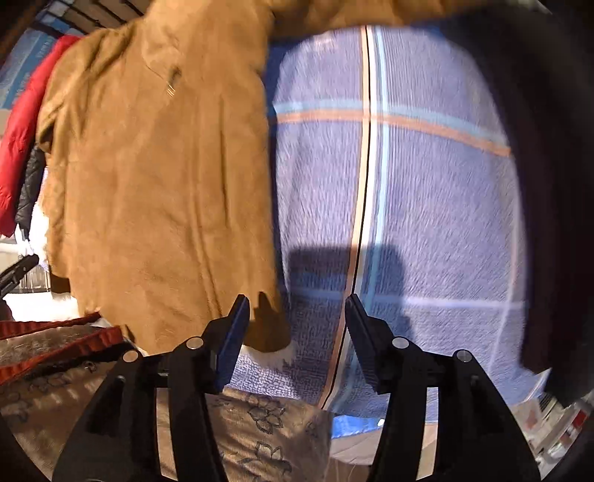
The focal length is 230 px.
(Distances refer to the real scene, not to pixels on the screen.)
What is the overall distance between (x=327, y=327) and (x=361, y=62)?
0.233 metres

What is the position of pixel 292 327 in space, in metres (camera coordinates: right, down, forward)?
(-0.005, 0.070, 0.169)

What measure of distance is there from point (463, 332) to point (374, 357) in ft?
0.475

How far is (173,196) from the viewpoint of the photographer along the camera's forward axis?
0.581 ft

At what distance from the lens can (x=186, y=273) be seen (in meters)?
0.173

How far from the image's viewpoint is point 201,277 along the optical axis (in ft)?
0.559

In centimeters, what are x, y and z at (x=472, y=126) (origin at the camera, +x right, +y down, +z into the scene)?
(15.7, -10.1, 14.0)

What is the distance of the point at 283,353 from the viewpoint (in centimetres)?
17.0

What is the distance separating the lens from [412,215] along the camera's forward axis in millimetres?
152

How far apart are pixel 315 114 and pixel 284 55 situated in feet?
0.281

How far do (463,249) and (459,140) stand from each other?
0.091 meters

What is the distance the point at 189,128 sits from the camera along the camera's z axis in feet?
0.567

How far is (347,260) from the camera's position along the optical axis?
162 mm

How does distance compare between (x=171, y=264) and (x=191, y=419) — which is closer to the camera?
(x=191, y=419)

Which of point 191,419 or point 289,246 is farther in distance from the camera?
point 289,246

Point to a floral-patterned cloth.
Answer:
(260, 433)

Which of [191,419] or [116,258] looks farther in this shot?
[116,258]

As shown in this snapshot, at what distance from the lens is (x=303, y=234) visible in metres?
0.167
